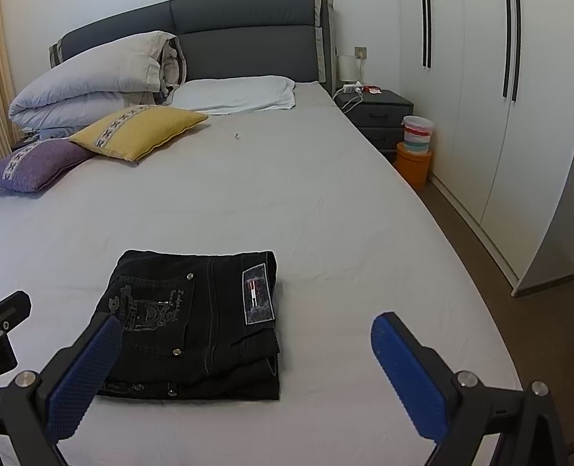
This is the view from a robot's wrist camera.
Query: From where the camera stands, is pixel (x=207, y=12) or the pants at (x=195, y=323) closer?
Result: The pants at (x=195, y=323)
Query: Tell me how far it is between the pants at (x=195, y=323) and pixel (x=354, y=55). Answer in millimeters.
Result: Approximately 2132 mm
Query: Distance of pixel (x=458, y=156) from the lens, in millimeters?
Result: Approximately 1472 mm
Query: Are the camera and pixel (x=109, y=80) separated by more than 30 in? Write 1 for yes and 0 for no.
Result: 1
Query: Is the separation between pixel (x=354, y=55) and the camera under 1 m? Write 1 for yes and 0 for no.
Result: 0
